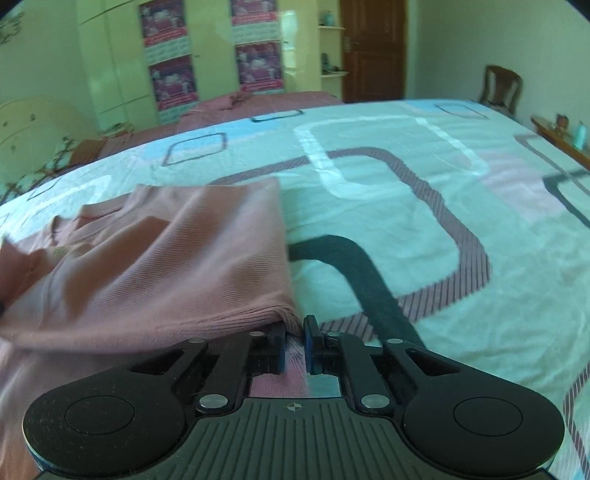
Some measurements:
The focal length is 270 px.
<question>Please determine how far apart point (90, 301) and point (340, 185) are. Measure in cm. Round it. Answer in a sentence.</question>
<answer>The real-world distance between point (90, 301) and point (340, 185) is approximately 26 cm.</answer>
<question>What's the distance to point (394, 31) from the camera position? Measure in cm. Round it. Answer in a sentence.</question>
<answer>The photo places point (394, 31) at a depth of 215 cm.</answer>
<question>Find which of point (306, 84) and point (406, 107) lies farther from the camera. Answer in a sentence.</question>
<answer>Between point (306, 84) and point (406, 107), the more distant from the lens is point (306, 84).</answer>
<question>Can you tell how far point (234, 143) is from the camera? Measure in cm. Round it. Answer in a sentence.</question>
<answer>From the viewpoint of this photo, point (234, 143) is 40 cm away.</answer>
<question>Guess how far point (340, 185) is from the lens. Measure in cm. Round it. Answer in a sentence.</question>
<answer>Point (340, 185) sits 28 cm from the camera.</answer>
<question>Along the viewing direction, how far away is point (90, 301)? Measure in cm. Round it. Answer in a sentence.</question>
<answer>The z-distance from the camera to point (90, 301) is 16 cm.</answer>
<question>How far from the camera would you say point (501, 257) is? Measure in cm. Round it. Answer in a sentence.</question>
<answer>In camera coordinates, point (501, 257) has a depth of 19 cm.</answer>
